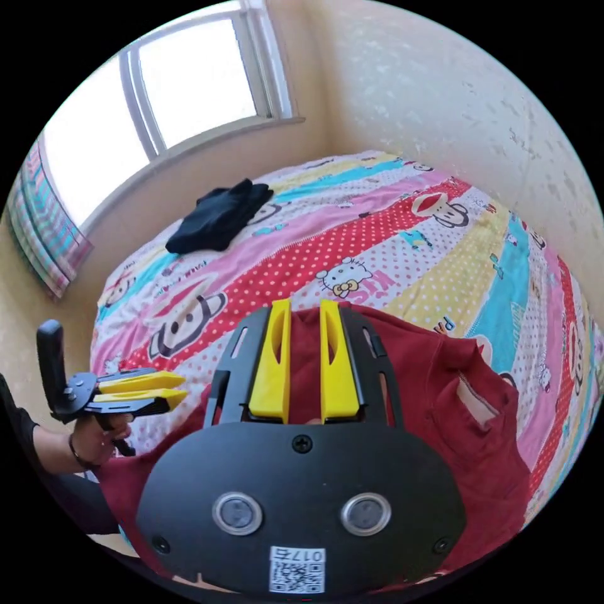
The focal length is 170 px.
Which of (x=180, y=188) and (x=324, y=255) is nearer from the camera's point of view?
(x=324, y=255)

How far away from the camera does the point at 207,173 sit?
77.8 centimetres

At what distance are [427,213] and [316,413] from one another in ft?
1.668

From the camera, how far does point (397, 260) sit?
0.269 metres

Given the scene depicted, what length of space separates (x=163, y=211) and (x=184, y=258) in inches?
31.25

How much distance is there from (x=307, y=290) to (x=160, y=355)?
0.285 meters

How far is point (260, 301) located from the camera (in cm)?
26.7

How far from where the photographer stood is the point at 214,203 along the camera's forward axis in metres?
0.436

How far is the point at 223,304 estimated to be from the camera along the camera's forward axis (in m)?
0.276

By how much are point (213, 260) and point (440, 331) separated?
443 mm

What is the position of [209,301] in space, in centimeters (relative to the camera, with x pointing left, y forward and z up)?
(16.5, 29.1, 1.3)

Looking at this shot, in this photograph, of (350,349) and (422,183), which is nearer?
(350,349)

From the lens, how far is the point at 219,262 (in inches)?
14.06

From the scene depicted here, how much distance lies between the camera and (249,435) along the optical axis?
46mm

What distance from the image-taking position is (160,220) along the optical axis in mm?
794

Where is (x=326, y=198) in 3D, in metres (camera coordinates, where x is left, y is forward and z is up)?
(-0.073, 0.448, 0.316)

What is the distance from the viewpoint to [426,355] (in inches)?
6.42

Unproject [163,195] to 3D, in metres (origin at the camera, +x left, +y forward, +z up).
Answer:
(0.825, 0.720, 0.671)

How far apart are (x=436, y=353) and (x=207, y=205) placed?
25.56 inches

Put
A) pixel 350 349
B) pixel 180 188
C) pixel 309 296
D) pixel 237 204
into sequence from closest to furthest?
pixel 350 349 < pixel 309 296 < pixel 237 204 < pixel 180 188

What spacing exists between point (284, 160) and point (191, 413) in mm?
1345

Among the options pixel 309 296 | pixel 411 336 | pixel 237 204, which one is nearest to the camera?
pixel 411 336

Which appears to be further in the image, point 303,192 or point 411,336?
point 303,192
